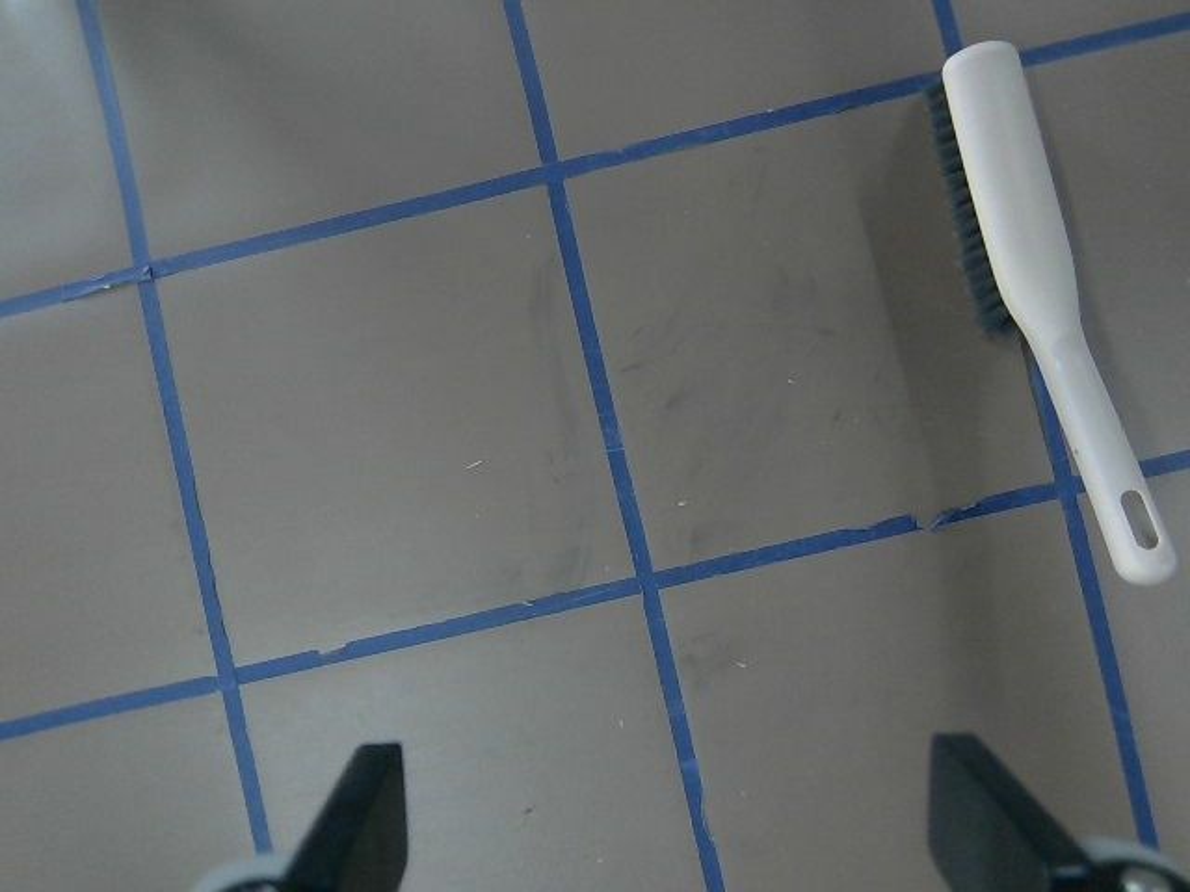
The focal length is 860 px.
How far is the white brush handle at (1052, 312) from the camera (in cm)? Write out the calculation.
True size ~ 27.1 cm
Edge pixels: (969, 46), (1136, 582)
Apparent size = sqrt((1136 - 969)**2 + (582 - 46)**2) = 561 px
Depth = focal length * true size / apparent size = 860 * 27.1 / 561 = 41.5 cm
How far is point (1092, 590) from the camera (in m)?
0.47
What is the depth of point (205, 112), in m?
0.49
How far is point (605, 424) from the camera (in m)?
0.48
